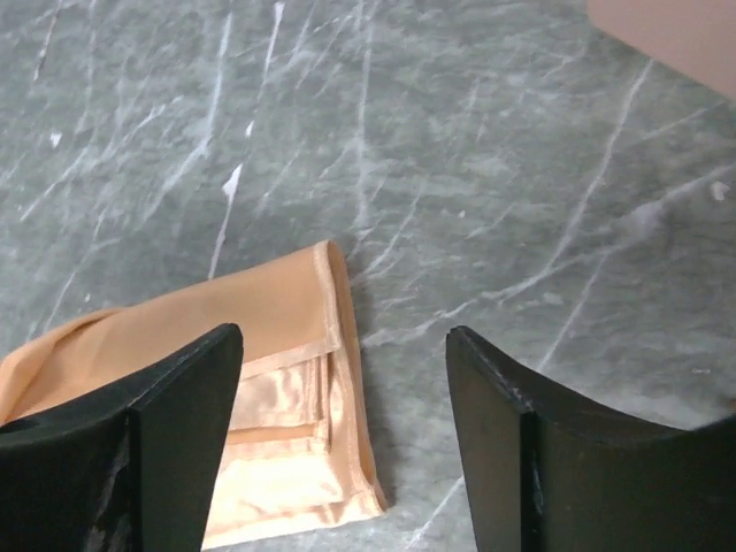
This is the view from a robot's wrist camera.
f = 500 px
- camera-nearest of the point at x=273, y=437 and the point at x=177, y=274: point at x=273, y=437
- the point at x=27, y=159 z-depth (mm): 393
- the point at x=667, y=223 camera depth (mm): 228
- the point at x=17, y=151 depth value (mm): 399
- the point at x=518, y=462 distance to camera (mm): 81
- the point at x=166, y=261 depth (mm): 328
